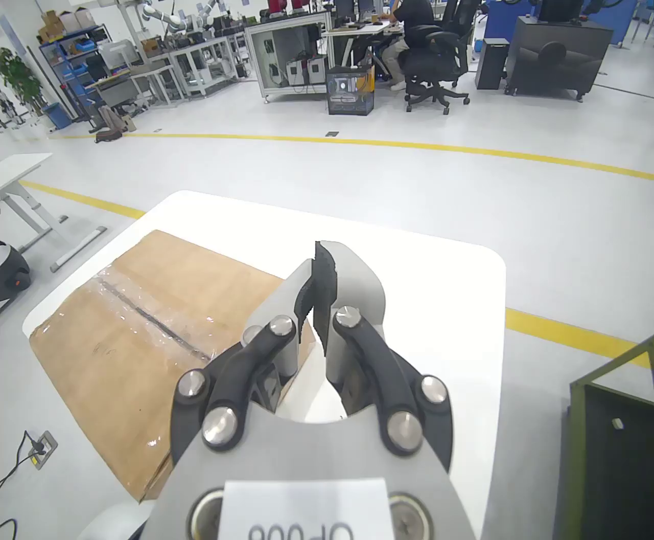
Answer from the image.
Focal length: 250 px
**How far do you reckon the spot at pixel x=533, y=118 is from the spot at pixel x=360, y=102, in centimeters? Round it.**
Approximately 164 cm

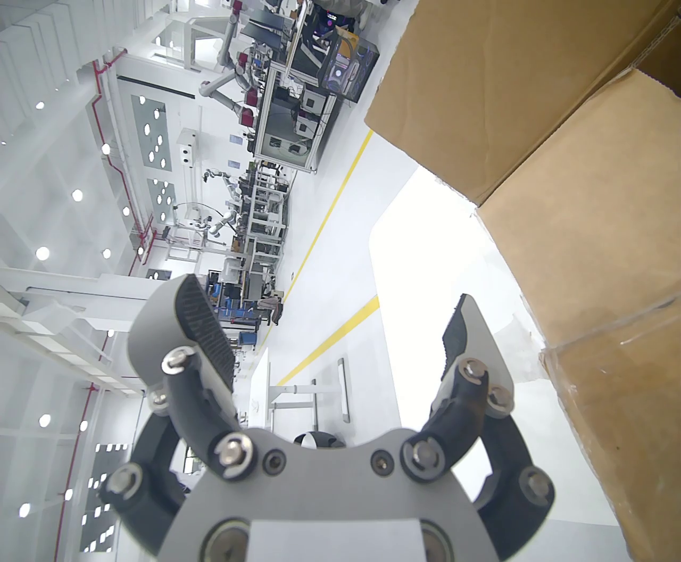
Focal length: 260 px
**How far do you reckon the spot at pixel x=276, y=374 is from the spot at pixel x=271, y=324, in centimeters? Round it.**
Approximately 130 cm

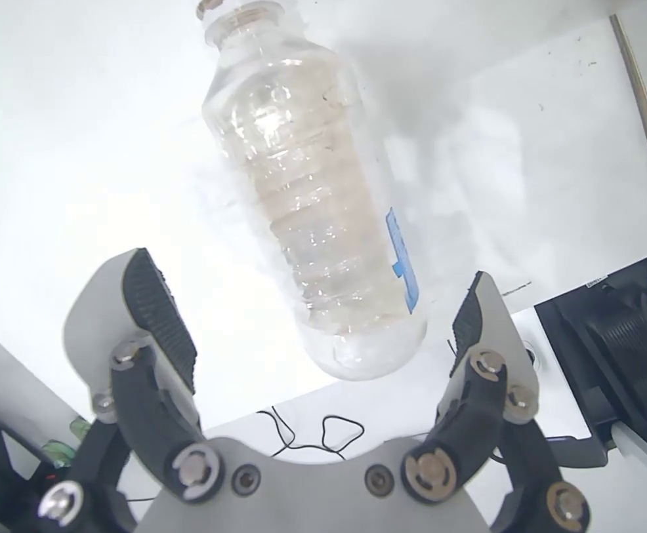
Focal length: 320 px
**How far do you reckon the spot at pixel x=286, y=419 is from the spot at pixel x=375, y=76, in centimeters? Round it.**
Approximately 122 cm

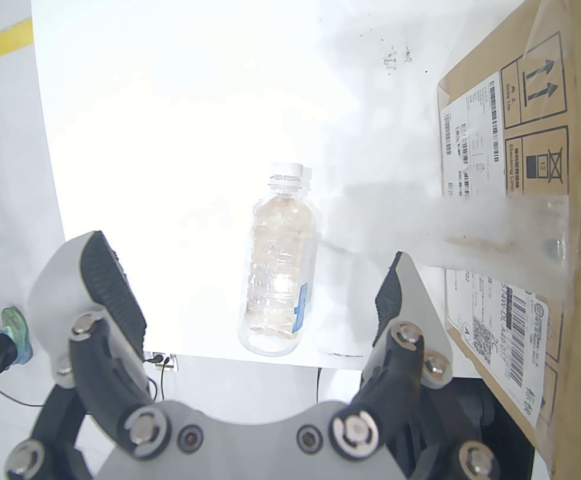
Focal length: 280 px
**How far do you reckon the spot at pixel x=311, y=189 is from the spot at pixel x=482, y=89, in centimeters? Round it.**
Approximately 15 cm

